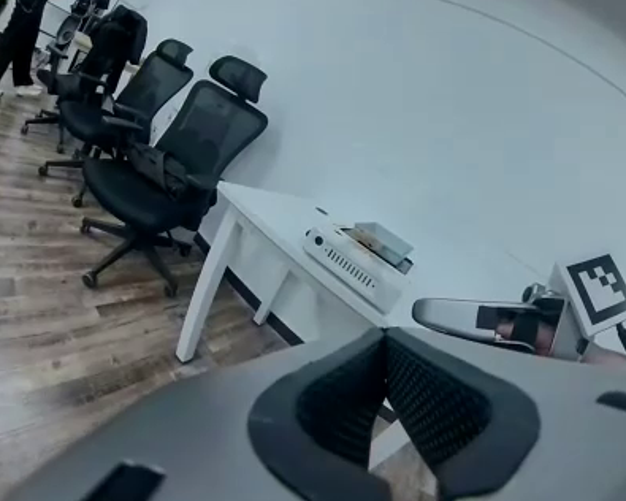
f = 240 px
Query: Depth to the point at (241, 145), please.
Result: 1277 mm.
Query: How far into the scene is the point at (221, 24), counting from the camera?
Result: 1703 mm.
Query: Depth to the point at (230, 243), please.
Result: 800 mm.
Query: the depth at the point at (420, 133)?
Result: 976 mm.
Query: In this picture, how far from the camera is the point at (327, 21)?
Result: 1180 mm.
